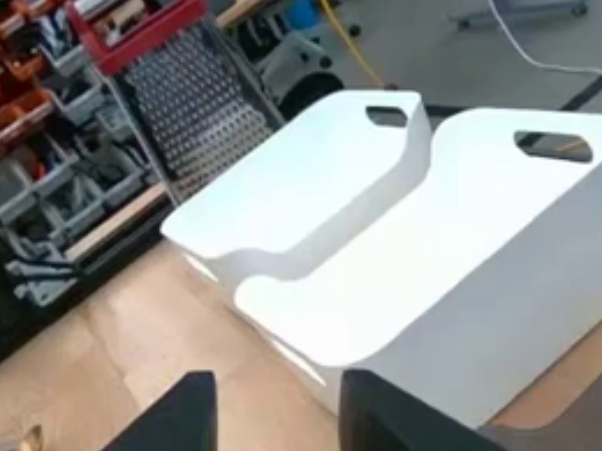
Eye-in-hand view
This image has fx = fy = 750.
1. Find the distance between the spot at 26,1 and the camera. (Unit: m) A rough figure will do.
2.2 metres.
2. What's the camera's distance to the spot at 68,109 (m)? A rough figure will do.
2.3 metres.
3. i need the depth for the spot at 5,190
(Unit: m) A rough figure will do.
2.3 metres.
